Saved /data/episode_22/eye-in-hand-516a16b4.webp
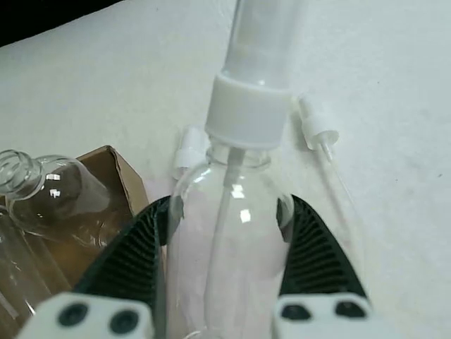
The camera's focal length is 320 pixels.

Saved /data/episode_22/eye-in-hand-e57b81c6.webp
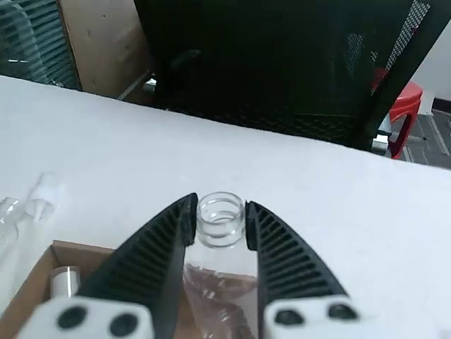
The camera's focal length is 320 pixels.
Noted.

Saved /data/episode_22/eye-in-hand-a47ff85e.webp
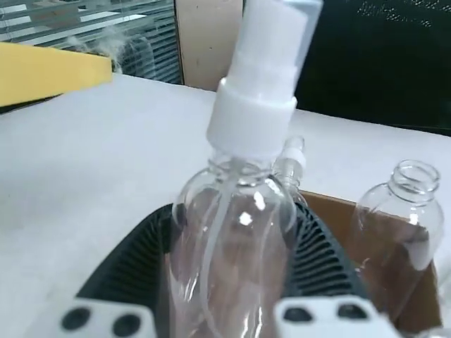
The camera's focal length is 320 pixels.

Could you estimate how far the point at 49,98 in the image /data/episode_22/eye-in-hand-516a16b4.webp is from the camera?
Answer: 0.328 m
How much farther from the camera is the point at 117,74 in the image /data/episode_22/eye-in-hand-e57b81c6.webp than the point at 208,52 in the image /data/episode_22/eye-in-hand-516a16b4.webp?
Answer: 0.927 m
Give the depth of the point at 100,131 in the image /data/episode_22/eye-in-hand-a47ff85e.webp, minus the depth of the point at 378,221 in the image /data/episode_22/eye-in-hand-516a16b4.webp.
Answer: 0.187 m
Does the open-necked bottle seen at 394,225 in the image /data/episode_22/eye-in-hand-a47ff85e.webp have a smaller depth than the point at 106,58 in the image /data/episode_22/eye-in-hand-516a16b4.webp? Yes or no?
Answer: yes
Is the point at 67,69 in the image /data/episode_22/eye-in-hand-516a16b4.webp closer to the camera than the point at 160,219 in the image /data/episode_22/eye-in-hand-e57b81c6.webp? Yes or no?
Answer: no
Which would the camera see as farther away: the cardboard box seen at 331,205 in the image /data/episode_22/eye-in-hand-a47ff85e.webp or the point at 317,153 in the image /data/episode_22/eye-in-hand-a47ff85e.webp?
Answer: the point at 317,153 in the image /data/episode_22/eye-in-hand-a47ff85e.webp
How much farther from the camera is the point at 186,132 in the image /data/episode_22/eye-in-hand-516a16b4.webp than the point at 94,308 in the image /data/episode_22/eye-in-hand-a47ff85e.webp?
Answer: 0.188 m
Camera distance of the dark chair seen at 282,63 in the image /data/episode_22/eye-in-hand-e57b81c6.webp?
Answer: 0.455 m
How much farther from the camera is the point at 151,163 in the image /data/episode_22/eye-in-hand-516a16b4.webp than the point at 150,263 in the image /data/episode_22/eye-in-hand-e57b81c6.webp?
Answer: 0.168 m
